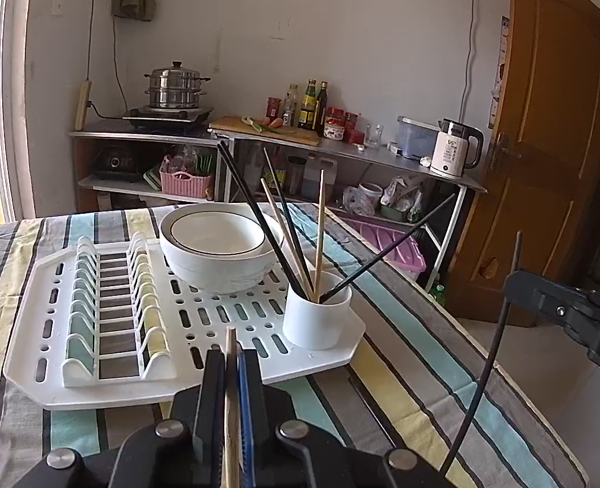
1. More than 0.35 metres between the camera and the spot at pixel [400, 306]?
yes
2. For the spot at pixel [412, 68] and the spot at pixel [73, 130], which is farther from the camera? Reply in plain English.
Looks like the spot at pixel [412, 68].
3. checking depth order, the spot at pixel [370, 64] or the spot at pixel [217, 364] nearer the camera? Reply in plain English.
The closer one is the spot at pixel [217, 364].
